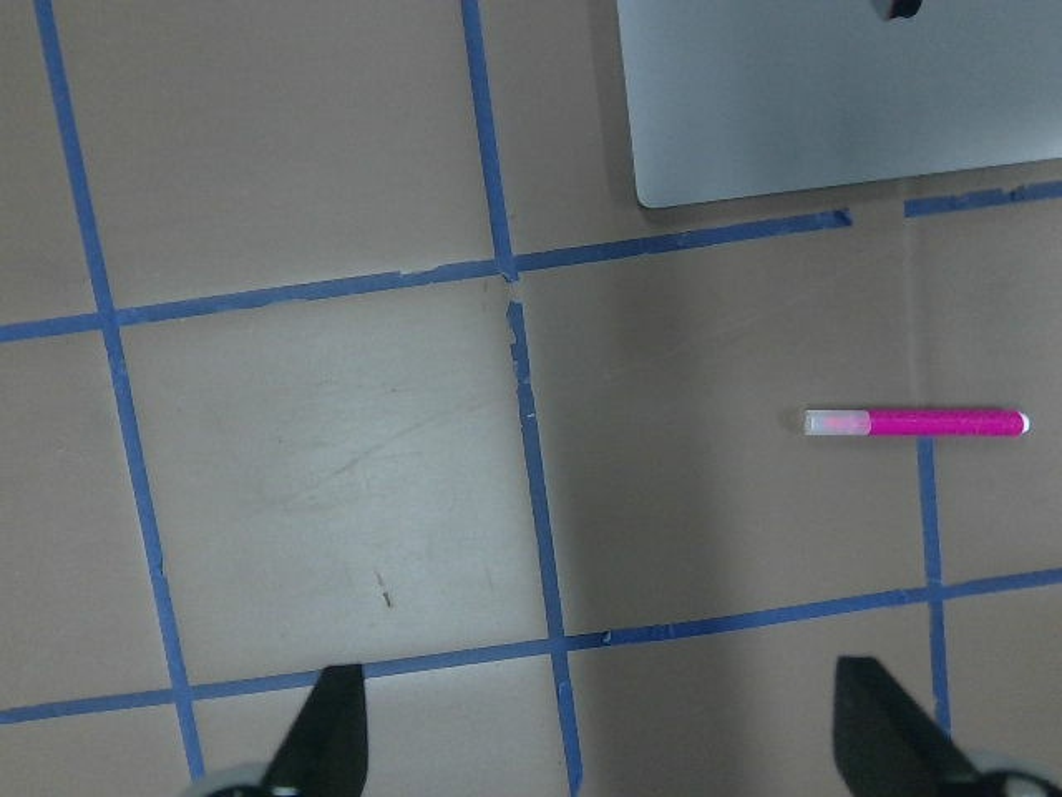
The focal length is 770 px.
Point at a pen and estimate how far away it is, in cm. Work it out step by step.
Position in the image: (916, 424)
Endpoints: (803, 423), (1029, 423)
Size in the image = 1029 - 803 = 226 px
Actual size ≈ 13.5 cm
Distance from the camera = focal length × actual size / size in the image = 770 × 13.5 / 226 = 46.0 cm
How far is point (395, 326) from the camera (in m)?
0.462
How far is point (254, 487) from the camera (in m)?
0.474
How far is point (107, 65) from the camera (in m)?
0.439
